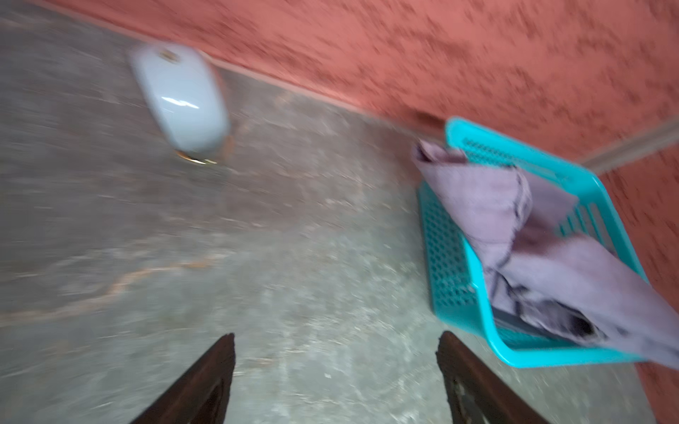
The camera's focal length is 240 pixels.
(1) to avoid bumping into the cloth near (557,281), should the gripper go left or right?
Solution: left
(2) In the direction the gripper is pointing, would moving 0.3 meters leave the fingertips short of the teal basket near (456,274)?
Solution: no
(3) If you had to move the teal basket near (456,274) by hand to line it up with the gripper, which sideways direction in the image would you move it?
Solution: left
